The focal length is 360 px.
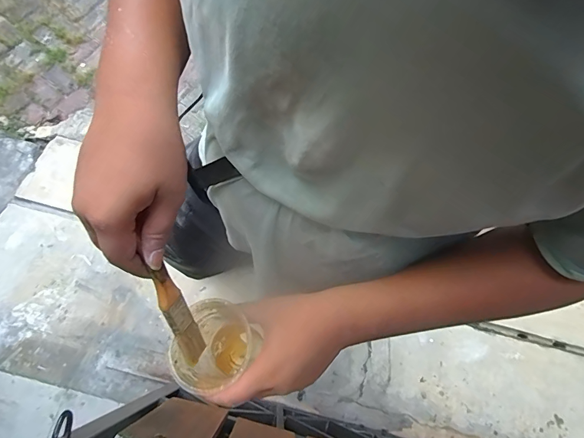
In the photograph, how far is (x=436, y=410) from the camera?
1.25 metres

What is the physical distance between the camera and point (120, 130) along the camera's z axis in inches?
10.12

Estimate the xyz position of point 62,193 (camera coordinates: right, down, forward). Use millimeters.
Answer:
(-984, -110, 1558)

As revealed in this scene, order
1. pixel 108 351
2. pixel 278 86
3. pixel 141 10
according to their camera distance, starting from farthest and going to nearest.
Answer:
pixel 108 351, pixel 141 10, pixel 278 86

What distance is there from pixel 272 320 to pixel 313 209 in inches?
4.87

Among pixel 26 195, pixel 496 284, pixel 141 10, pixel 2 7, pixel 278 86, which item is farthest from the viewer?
pixel 2 7

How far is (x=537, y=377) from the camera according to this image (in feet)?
4.25

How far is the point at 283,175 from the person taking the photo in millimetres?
317

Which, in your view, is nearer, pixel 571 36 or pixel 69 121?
pixel 571 36

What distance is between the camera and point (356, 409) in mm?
1233

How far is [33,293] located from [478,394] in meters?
1.63

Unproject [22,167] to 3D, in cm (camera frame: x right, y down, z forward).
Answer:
(-117.4, -22.5, 158.3)

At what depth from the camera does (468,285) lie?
344mm

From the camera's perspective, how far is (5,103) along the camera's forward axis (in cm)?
173.6

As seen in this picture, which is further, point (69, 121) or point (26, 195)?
point (69, 121)

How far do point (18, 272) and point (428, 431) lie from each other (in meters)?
1.56

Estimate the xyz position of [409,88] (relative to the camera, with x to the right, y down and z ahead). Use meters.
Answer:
(0.062, -0.069, 0.192)

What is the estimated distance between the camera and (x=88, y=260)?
1.39m

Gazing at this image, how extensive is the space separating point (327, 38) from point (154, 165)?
15.1 centimetres

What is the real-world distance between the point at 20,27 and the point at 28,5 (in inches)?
5.90

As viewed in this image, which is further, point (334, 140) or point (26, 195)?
point (26, 195)

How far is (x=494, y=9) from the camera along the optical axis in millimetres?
146

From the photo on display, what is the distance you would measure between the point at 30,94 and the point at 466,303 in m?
2.12
